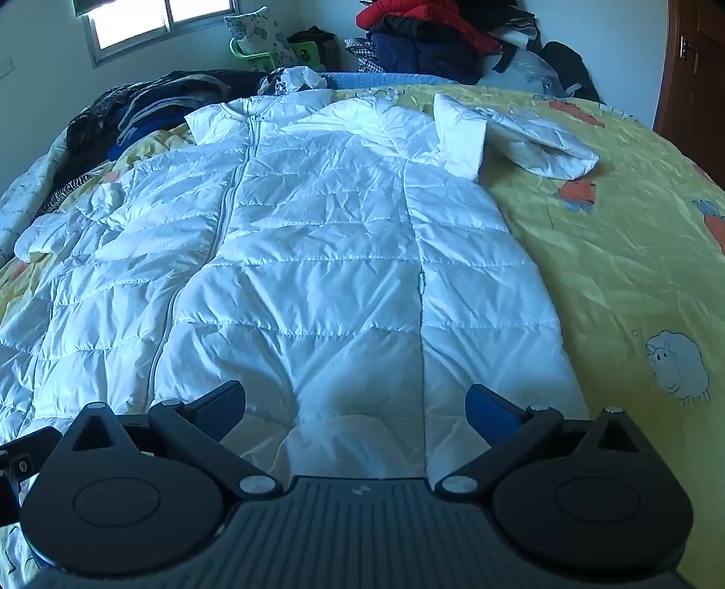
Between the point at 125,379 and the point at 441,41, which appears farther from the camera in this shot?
the point at 441,41

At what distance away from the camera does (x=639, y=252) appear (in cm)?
24.5

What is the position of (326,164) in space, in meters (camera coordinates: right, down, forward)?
(-0.040, -0.142, 0.358)

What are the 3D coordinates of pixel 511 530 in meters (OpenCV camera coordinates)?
(0.024, 0.037, 0.041)

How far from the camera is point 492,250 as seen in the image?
235 mm

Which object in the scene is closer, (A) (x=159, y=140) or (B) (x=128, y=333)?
(B) (x=128, y=333)

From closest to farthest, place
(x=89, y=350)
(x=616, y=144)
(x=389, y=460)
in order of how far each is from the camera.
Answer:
1. (x=389, y=460)
2. (x=89, y=350)
3. (x=616, y=144)

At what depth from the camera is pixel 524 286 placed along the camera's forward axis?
209mm

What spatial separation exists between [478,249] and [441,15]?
1539 mm

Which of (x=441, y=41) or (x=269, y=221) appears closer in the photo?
(x=269, y=221)

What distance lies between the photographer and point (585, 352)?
18.6 cm

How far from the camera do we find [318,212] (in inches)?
11.24

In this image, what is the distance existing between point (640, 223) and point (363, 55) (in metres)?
1.56

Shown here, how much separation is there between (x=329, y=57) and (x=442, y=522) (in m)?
2.76

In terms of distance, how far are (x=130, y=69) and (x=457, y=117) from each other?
2.22 metres

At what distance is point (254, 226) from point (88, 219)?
304mm

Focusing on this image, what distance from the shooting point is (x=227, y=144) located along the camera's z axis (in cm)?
44.0

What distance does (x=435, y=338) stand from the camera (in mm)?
197

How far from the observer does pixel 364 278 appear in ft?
0.74

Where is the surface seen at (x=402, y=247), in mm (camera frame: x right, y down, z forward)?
(29, -34, 246)

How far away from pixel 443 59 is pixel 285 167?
1342 mm

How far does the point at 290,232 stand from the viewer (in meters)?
0.26

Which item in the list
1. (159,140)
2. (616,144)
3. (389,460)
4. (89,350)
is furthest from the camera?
(159,140)
